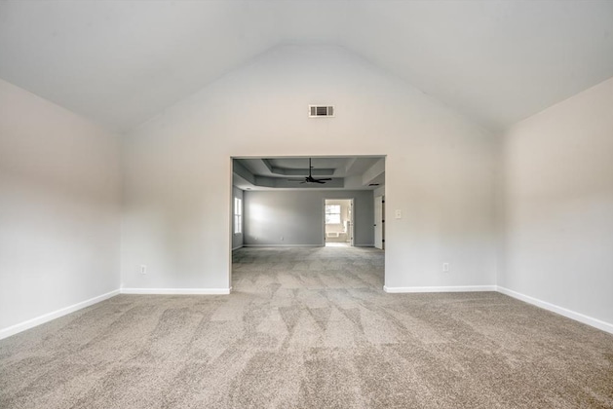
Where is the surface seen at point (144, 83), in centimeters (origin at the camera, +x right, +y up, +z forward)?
(-189, 142, 321)

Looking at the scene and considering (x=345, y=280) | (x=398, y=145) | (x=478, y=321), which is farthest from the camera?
(x=345, y=280)

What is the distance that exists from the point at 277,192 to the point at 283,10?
818 cm

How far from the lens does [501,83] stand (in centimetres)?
303

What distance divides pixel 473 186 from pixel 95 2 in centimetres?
459

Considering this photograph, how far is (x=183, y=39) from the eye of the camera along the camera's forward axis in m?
2.92

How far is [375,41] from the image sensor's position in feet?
11.1

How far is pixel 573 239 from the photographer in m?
2.83

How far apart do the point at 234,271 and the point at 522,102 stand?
5.29m

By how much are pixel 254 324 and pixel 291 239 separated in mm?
8205

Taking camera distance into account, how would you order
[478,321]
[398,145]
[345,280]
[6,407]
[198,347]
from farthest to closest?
1. [345,280]
2. [398,145]
3. [478,321]
4. [198,347]
5. [6,407]

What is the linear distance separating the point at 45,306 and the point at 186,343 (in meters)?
1.70

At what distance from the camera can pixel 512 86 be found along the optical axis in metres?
3.01

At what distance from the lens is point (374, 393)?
166cm

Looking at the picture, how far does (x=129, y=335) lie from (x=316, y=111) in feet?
11.0

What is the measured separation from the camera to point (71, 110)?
3079 millimetres

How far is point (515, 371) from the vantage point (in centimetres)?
189

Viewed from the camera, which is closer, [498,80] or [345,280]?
[498,80]

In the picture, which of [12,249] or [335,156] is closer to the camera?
[12,249]

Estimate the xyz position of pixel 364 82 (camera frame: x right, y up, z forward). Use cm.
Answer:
(83, 173, 389)

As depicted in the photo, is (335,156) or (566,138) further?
(335,156)

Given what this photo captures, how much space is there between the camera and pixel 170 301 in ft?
11.5

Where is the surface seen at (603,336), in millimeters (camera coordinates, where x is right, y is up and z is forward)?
(2616, -1162, 2405)
